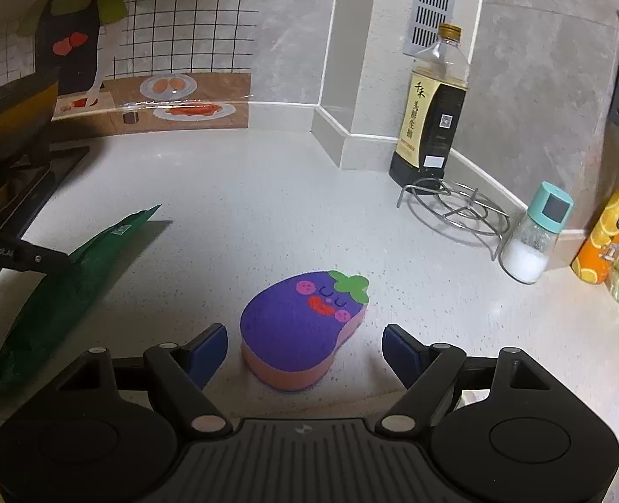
> Length of the straight line joining the salt shaker @ (533, 237) and the purple eggplant-shaped sponge @ (304, 323)?
29 cm
> The spot at pixel (325, 104) to the soy sauce bottle @ (429, 106), how far?
27 cm
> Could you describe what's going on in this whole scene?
A black two-fingered gripper is reaching over a pale kitchen counter toward a purple, eggplant-shaped item with a smiling face. Toward the back are a dark bottle with a yellowish label, a round metal rack and a clear shaker with a teal lid. A long green object lies on the left, near what looks like part of a stove.
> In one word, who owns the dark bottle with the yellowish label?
Unknown
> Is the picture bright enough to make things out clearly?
Yes, the scene is evenly lit and most objects are easy to see.
> What is the distance between the camera and the salt shaker @ (533, 237)?
31 cm
> Range to the point @ (62, 292)?
21 cm
